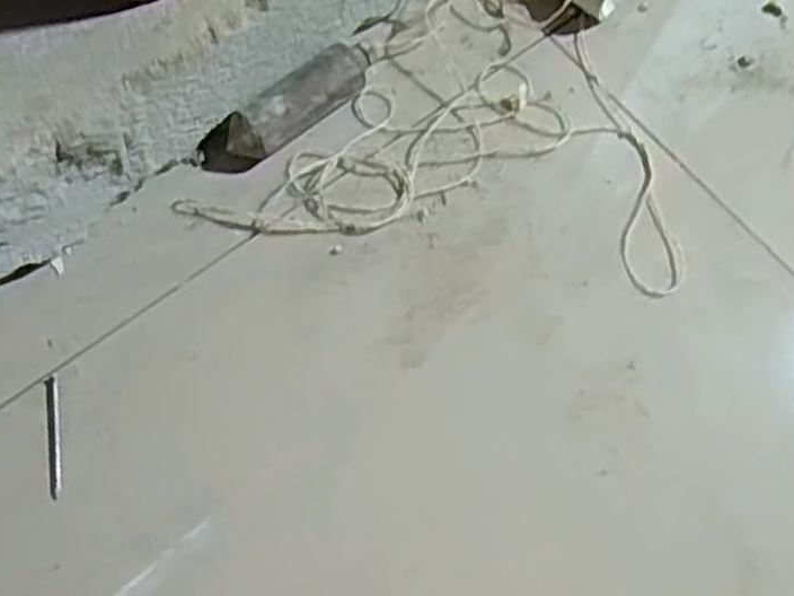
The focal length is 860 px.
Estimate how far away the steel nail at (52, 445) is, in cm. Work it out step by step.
Opposite edges: (50, 376), (57, 499)
Real size ≈ 4.9 cm
Size in the image = √((57 - 50)² + (499 - 376)²) = 123 px
Distance from the camera = focal length × real size / size in the image = 860 × 4.9 / 123 = 34.3 cm
